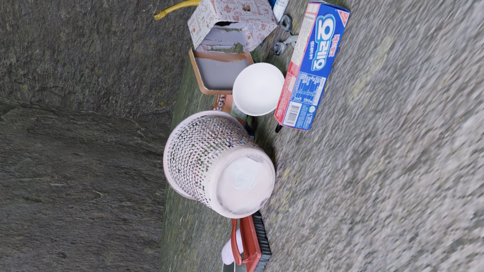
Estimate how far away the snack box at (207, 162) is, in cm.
97.3
